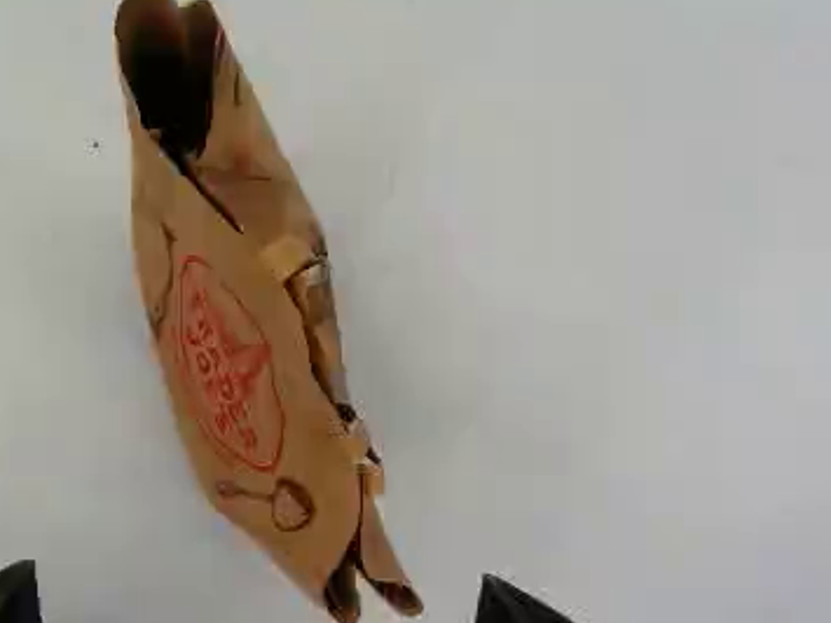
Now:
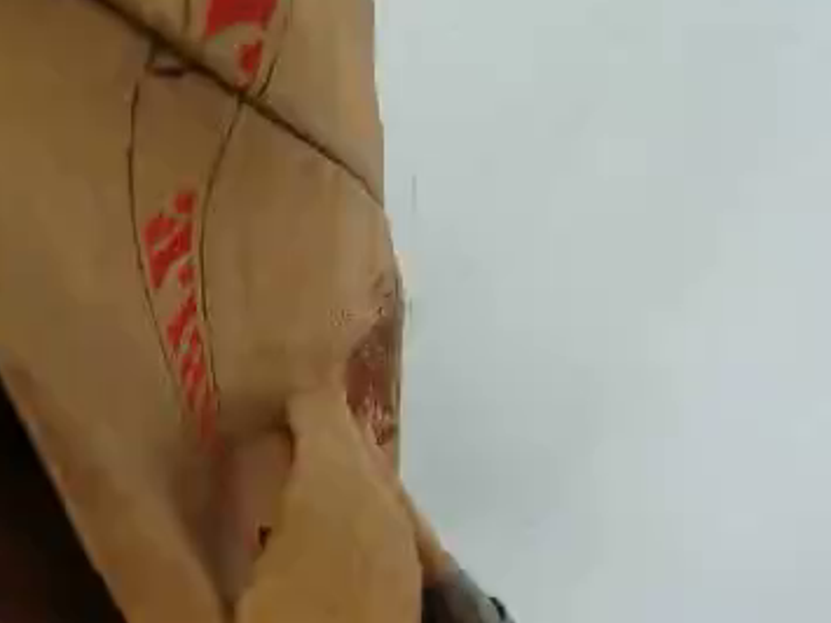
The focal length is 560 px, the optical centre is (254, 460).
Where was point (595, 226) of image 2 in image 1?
[526, 203]
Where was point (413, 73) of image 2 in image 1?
[394, 90]
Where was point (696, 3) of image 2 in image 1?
[596, 45]
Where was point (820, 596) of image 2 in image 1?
[714, 503]
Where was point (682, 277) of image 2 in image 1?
[591, 243]
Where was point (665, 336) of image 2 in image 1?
[580, 287]
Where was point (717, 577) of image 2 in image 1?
[629, 483]
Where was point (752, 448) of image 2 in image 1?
[651, 378]
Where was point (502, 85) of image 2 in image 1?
[457, 100]
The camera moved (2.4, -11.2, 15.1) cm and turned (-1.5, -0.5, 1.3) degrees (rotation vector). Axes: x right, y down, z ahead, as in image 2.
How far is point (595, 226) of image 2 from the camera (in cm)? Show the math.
In image 1: (526, 203)
Lens distortion: small
With the camera's turn undone = (526, 203) rotated by (1.5, 0.5, -1.3) degrees = (529, 178)
Disparity in x = 529 - 595 = -66 px
Pixels from centre = 529 - 254 = 275 px
Depth = (focal length * move right - pixels from centre * move ahead) / disparity = (560 * 2.4 - 275 * 15.1) / (-66) = (1344 - 4152.5) / (-66) = -2808.5 / (-66) = 42.6 cm
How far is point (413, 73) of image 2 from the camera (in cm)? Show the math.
In image 1: (394, 90)
Lens distortion: small
With the camera's turn undone = (394, 90) rotated by (1.5, 0.5, -1.3) degrees = (393, 64)
Disparity in x = 393 - 413 = -20 px
Pixels from centre = 393 - 254 = 139 px
Depth = (focal length * move right - pixels from centre * move ahead) / disparity = (560 * 2.4 - 139 * 15.1) / (-20) = (1344 - 2098.9) / (-20) = -754.9 / (-20) = 37.7 cm
